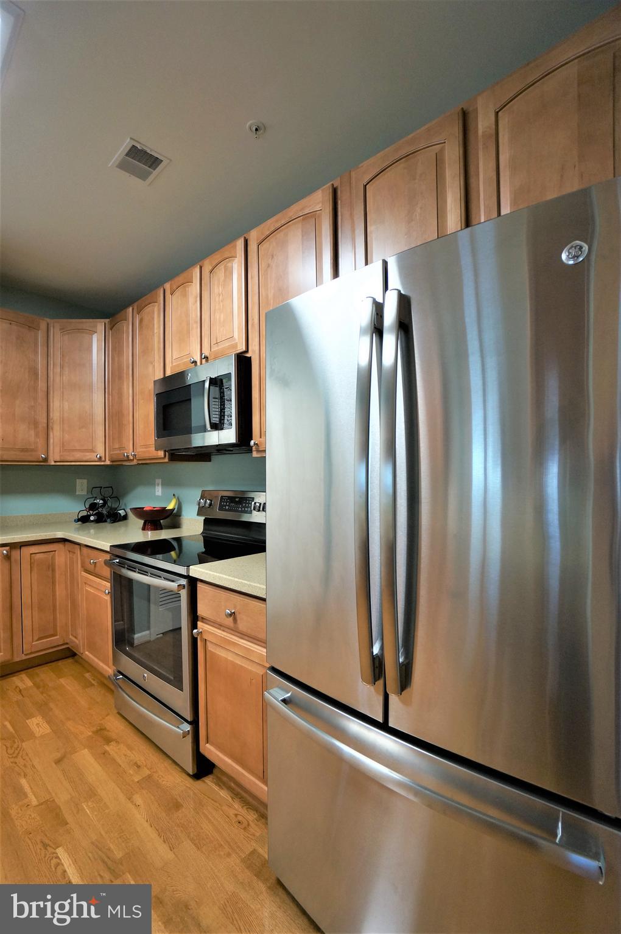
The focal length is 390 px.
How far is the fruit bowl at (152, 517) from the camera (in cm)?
274.8
